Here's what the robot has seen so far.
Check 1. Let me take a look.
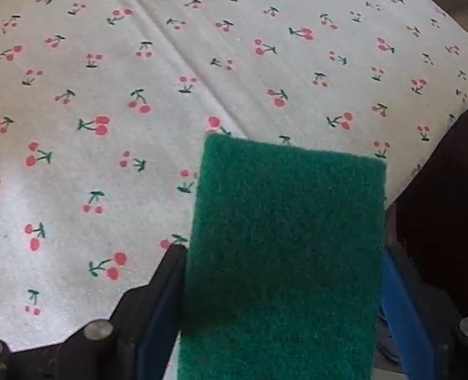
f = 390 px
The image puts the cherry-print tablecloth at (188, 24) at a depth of two hundred forty millimetres.
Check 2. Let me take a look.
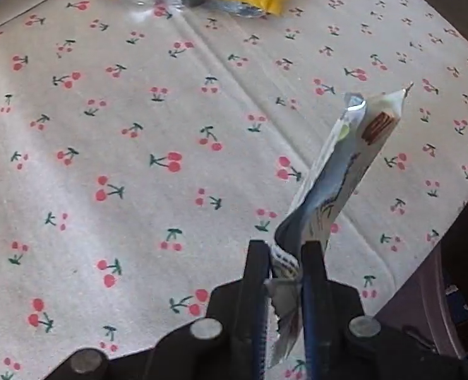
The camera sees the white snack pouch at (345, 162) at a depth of one hundred nineteen millimetres.
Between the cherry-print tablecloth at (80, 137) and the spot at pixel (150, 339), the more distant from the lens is the cherry-print tablecloth at (80, 137).
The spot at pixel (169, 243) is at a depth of one hundred eighty-eight millimetres.
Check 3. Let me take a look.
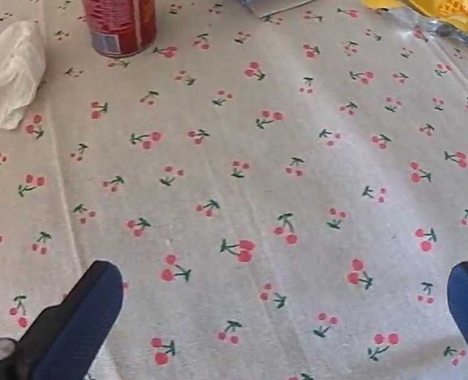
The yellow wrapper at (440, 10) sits two hundred eighty-eight millimetres from the camera.
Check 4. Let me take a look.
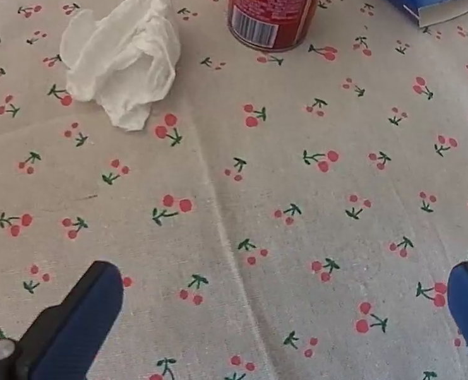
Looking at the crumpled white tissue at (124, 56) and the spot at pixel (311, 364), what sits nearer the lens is the spot at pixel (311, 364).
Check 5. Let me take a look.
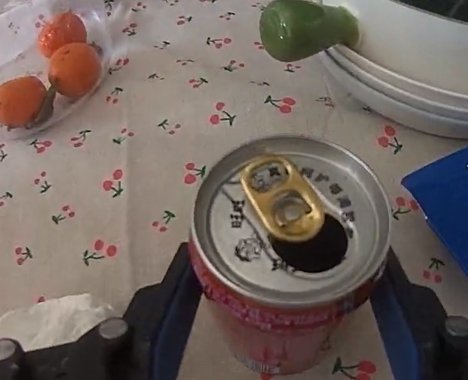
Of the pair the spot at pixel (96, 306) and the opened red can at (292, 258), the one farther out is the spot at pixel (96, 306).
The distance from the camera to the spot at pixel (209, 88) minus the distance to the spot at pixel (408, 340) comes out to one hundred sixty-six millimetres.
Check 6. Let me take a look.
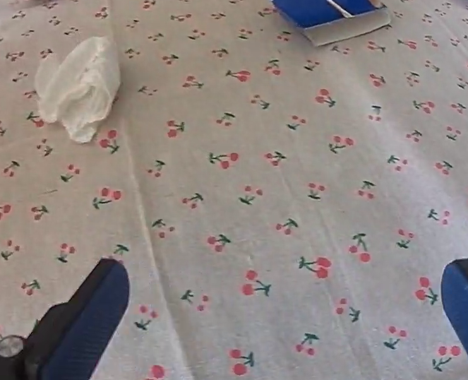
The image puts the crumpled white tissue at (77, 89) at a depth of two hundred forty-one millimetres.
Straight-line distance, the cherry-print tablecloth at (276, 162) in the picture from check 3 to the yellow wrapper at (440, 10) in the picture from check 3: two hundred twenty-four millimetres.
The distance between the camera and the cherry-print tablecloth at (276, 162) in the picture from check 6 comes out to two hundred forty-three millimetres.
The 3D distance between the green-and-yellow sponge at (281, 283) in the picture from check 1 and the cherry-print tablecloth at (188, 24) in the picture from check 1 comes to one hundred ninety-five millimetres.
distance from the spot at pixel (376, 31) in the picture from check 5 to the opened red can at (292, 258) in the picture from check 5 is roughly one hundred thirty-six millimetres
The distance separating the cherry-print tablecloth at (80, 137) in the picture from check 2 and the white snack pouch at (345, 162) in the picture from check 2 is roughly one hundred fifty-two millimetres.
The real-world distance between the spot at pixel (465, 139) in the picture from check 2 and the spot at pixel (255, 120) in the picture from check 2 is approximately one hundred sixty-three millimetres.
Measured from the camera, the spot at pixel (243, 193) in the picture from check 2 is two hundred six millimetres away.
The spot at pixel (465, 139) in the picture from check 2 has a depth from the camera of two hundred fifty-four millimetres.
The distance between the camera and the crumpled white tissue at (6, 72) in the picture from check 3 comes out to two hundred sixteen millimetres.
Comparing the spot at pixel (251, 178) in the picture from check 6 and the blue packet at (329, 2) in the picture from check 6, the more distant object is the blue packet at (329, 2) in the picture from check 6.
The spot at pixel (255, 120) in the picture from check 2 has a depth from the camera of two hundred twenty-nine millimetres.
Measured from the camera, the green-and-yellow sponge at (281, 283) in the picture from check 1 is one hundred six millimetres away.
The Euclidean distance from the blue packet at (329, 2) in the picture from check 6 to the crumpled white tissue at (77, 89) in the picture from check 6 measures two hundred eight millimetres.
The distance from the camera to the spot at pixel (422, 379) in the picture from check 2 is fifty-nine millimetres.
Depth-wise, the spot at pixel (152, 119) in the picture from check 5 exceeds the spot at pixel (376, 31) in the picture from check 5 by sixty-three millimetres.
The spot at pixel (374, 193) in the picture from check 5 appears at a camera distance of ninety-three millimetres.
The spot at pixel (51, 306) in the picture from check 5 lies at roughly one hundred thirty-four millimetres from the camera.
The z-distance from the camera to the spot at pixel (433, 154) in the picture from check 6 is two hundred thirty-seven millimetres.
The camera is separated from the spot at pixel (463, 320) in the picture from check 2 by four hundred fifty-one millimetres.
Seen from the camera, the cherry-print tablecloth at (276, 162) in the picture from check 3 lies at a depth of two hundred twenty-eight millimetres.
